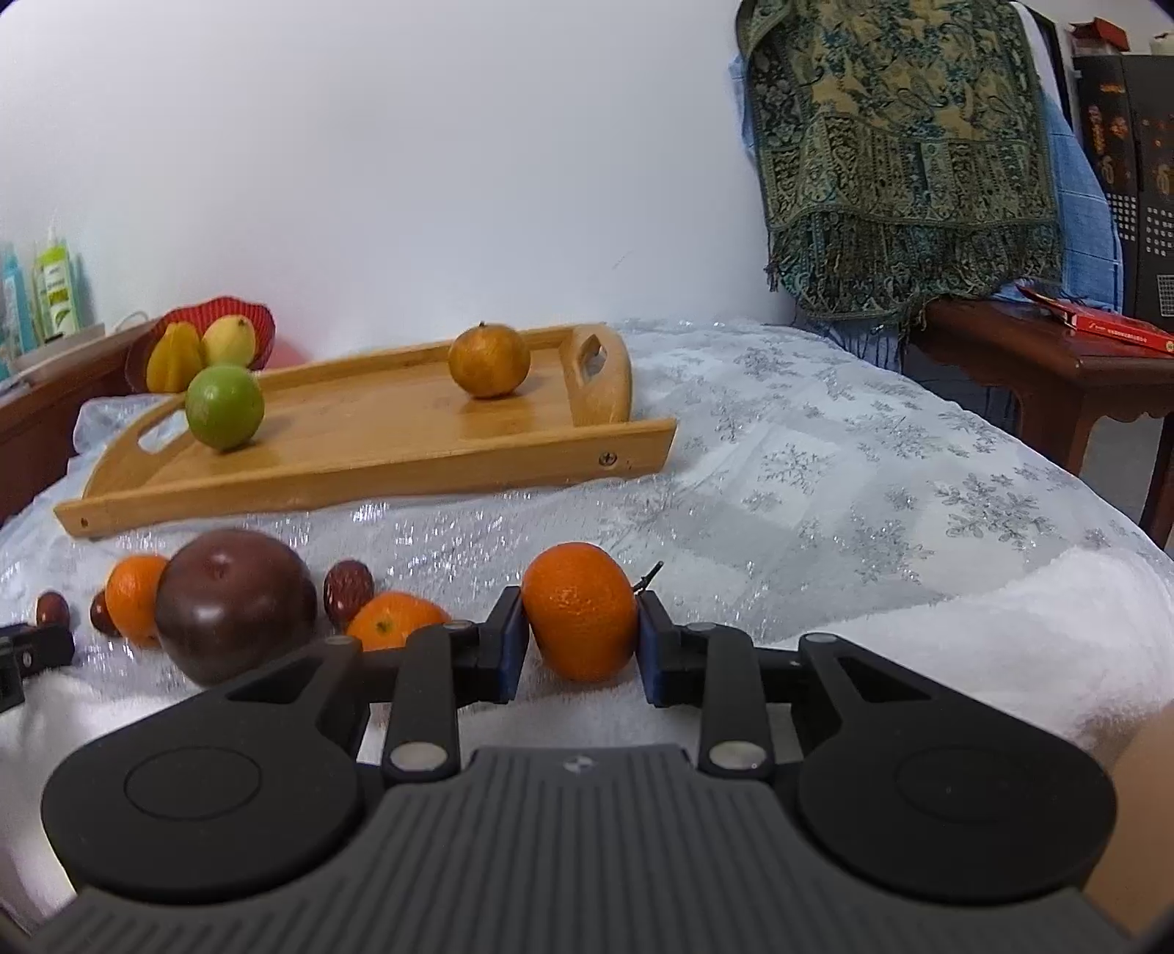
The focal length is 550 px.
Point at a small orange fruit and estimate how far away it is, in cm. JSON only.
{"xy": [577, 594], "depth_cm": 12.3}
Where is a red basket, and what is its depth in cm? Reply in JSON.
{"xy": [266, 336], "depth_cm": 60.7}
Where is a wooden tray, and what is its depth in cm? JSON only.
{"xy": [385, 422], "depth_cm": 34.3}
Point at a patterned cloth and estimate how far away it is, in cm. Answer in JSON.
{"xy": [907, 177], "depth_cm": 60.2}
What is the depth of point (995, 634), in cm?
12.9
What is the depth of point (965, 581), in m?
0.175
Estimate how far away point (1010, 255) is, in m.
0.610
